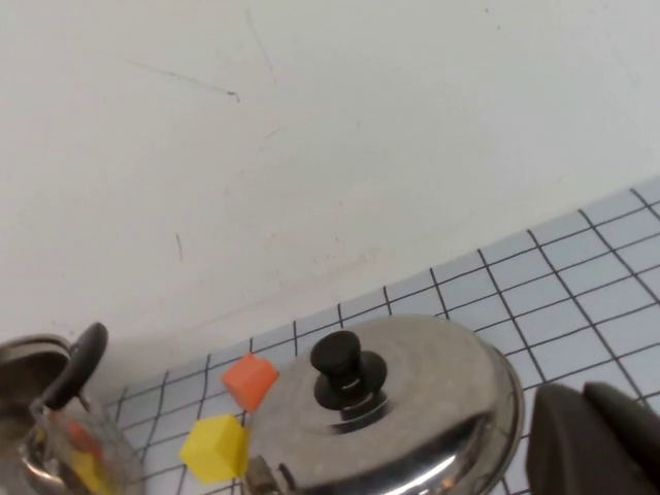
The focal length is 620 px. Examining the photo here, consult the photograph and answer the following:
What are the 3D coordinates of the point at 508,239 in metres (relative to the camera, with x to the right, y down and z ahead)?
(0.180, -0.015, 0.599)

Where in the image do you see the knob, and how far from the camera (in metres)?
[349,366], 0.423 metres

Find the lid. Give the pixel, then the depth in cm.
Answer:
(388, 411), 41.1 cm

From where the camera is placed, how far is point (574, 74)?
0.527 m

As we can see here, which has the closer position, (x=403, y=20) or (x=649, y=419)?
(x=649, y=419)

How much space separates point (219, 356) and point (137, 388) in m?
0.093

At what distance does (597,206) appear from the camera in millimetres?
588

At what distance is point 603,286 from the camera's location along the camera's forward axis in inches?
19.70

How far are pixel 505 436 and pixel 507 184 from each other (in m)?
0.255

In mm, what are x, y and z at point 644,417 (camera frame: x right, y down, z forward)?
(51, 26, 99)

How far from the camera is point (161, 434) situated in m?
0.570

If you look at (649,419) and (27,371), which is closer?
(649,419)

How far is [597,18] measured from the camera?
1.655ft

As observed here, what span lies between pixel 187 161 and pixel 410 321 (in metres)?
0.238

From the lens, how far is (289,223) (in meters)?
0.581

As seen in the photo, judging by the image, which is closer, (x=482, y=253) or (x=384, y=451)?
(x=384, y=451)

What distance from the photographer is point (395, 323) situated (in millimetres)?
503

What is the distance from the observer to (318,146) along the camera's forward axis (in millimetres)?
545

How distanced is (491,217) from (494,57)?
0.149 m
